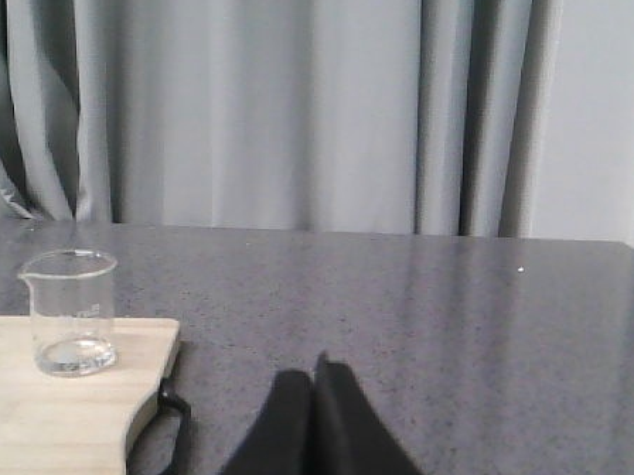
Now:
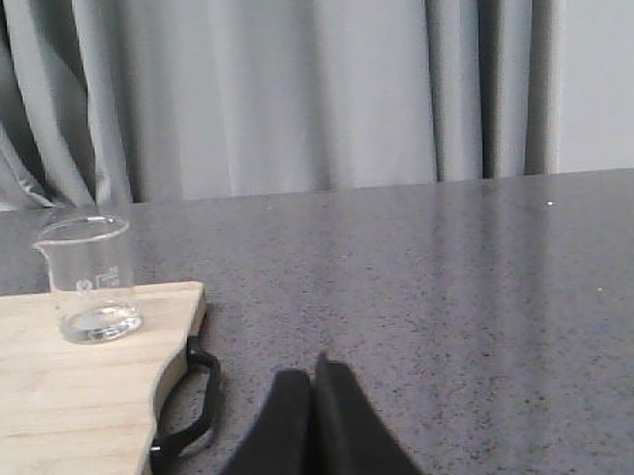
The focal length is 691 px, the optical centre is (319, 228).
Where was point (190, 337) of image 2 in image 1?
[163, 378]
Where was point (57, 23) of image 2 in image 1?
[58, 39]
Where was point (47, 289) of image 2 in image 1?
[24, 311]
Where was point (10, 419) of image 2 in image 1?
out of view
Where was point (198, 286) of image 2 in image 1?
[175, 324]
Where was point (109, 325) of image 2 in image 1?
[85, 360]
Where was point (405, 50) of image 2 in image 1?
[396, 104]
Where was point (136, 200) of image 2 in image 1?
[116, 220]
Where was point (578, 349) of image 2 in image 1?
[537, 427]
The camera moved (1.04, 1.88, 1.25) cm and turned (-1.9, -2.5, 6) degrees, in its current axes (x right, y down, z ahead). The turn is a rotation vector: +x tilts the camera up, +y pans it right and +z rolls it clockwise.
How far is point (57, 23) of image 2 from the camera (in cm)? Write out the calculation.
Match in image 1: (58, 39)
Lens distortion: small
With the camera's turn undone = (58, 39) rotated by (1.9, 2.5, -6) degrees = (70, 44)
Disparity in y = 44 - 23 = 21 px
Pixels from centre = 44 - 228 = -184 px
Depth = (focal length * move down - pixels from centre * move ahead) / disparity = (691 * 1.88 - (-184) * 1.25) / 21 = (1299.08 - (-230)) / 21 = 1529.08 / 21 = 72.8 cm
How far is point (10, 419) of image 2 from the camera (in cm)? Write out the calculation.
Match in image 1: out of view, so can't triangulate
Depth ~ 31.2 cm
